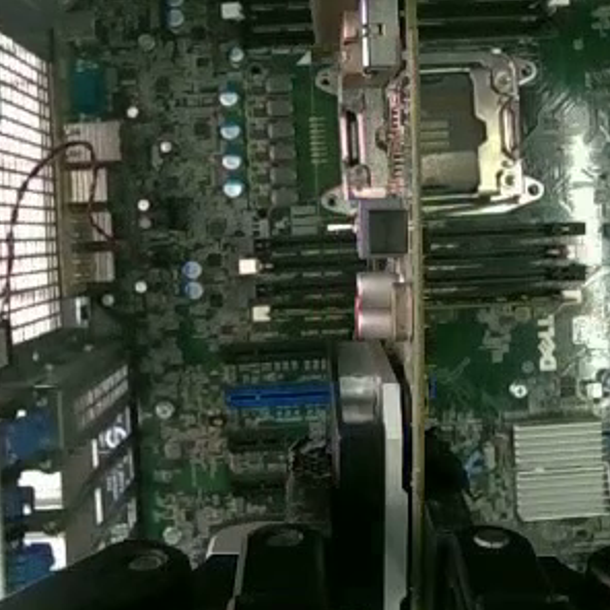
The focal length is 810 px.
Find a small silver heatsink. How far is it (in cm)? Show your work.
Position in the image: (565, 468)
Endpoints: (558, 418), (563, 521)
Apparent span = sqrt((563 - 558)^2 + (521 - 418)^2) = 103 px
Actual span: about 4.9 cm
Distance = focal length * actual span / apparent span = 810 * 4.9 / 103 = 38.5 cm
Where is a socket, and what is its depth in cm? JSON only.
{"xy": [481, 132], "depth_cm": 38.1}
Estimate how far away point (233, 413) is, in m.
0.380
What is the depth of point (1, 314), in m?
0.251
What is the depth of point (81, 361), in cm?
31.9
